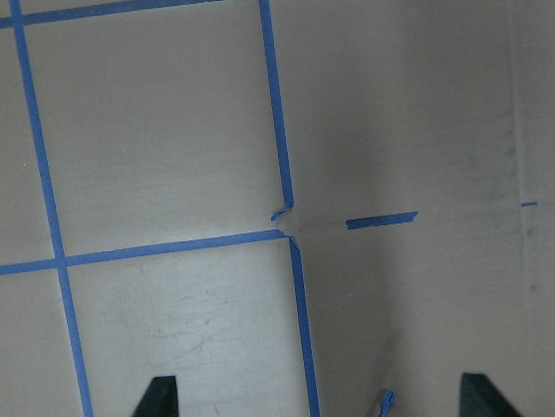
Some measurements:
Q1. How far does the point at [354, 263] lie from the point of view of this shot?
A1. 19.0 inches

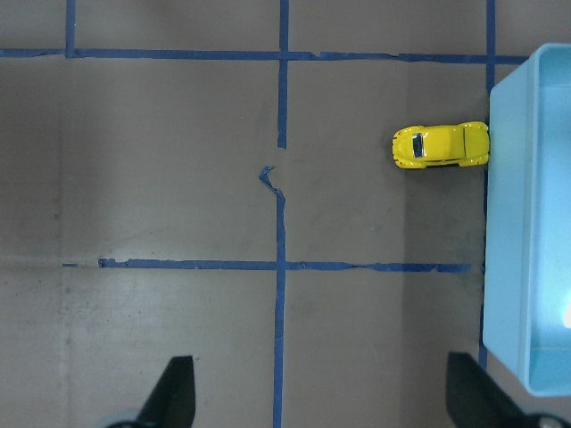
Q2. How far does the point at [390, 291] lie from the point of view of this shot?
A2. 18.9 inches

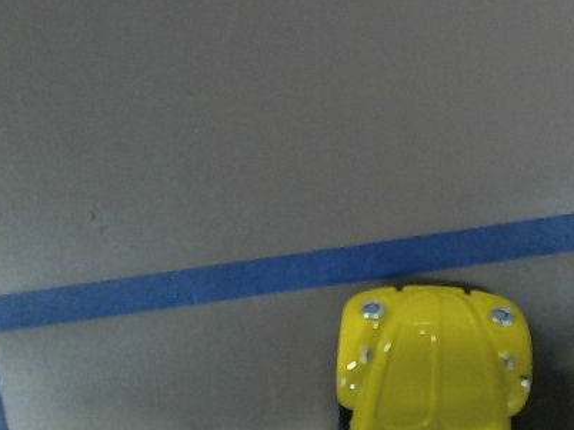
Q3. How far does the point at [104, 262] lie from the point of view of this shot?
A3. 7.4 inches

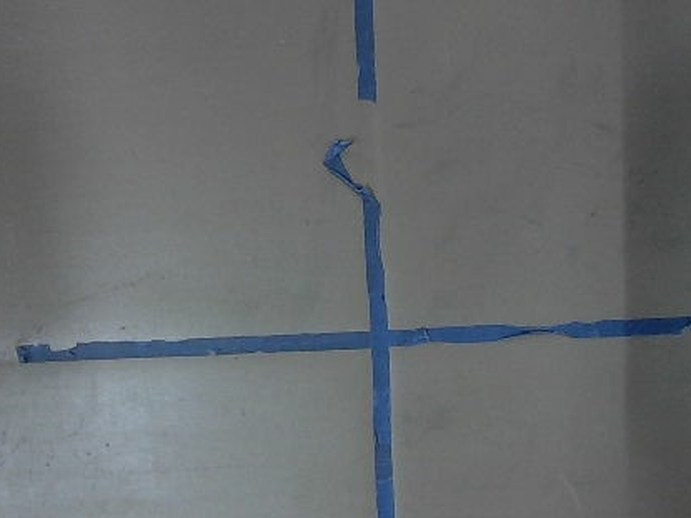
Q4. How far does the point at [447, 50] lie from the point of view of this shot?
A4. 16.9 inches

